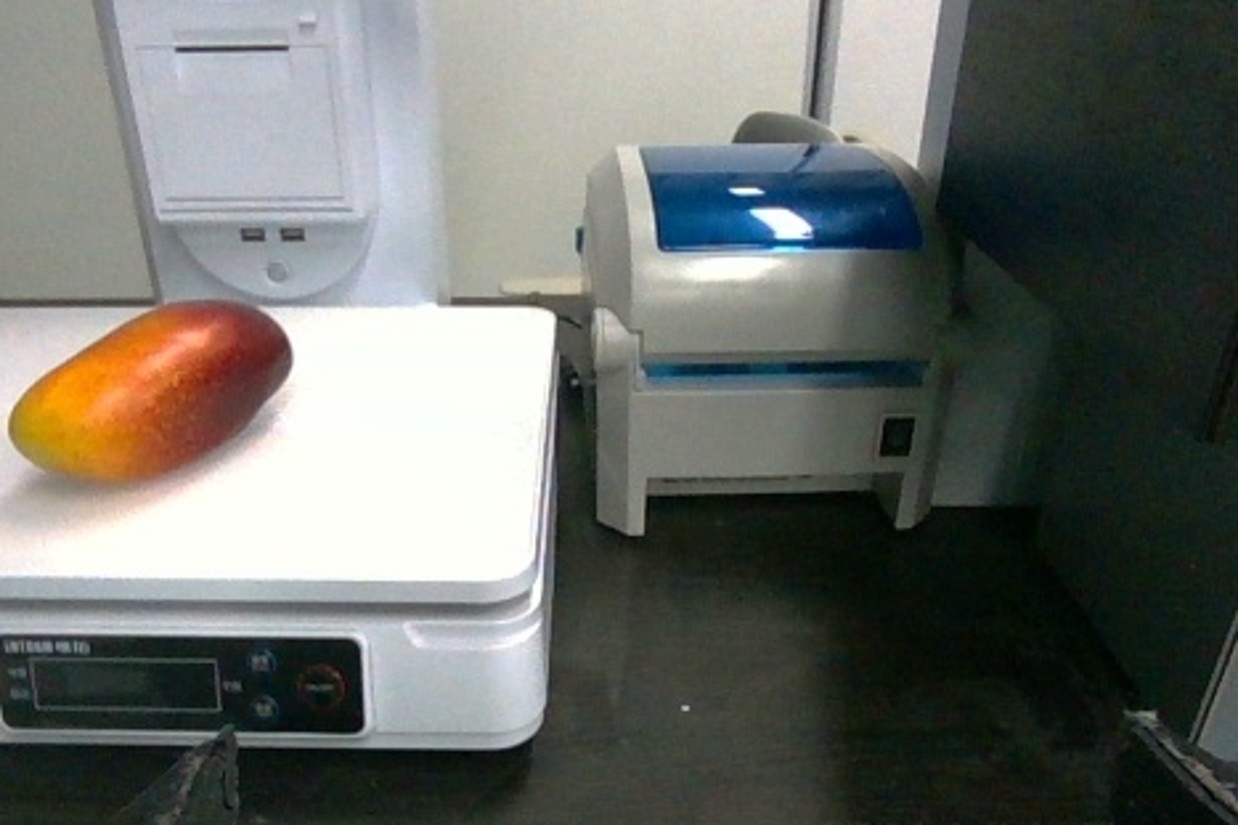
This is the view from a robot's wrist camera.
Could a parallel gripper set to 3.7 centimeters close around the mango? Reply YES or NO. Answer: NO.
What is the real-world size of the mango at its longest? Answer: 11.1 centimeters.
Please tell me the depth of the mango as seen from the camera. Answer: 40.8 centimeters.
